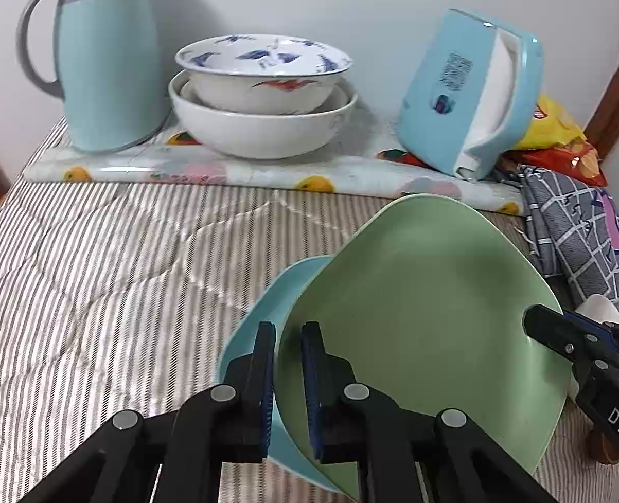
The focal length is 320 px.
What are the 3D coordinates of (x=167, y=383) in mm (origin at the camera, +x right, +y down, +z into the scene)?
(-95, 90, 187)

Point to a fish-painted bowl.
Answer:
(263, 70)

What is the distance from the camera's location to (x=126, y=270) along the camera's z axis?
0.227 meters

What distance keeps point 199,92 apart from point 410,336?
270 mm

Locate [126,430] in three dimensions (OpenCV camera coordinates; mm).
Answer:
(-44, 44, 59)

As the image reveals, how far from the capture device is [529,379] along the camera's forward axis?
0.133 meters

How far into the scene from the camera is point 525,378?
135 millimetres

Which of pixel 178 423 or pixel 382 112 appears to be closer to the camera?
pixel 178 423

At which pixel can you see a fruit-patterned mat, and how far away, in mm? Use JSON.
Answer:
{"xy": [240, 171], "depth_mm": 282}

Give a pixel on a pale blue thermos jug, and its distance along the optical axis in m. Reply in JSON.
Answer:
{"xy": [102, 48], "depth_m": 0.208}

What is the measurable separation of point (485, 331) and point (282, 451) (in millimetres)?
128

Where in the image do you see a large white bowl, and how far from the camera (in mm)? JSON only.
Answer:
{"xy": [261, 127], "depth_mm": 243}

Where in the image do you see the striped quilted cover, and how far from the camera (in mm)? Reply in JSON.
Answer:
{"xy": [95, 284], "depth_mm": 214}

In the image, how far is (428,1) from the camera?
306 mm

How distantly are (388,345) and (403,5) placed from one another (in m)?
0.417

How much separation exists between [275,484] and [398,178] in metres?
0.288

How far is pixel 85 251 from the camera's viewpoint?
22.8cm

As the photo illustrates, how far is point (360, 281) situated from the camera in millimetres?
149

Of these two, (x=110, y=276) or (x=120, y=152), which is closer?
(x=110, y=276)

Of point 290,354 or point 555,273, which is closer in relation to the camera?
point 290,354

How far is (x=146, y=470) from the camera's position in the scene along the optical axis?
0.058 metres

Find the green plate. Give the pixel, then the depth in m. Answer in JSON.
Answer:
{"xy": [425, 326], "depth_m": 0.152}

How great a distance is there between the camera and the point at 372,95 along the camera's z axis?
426mm
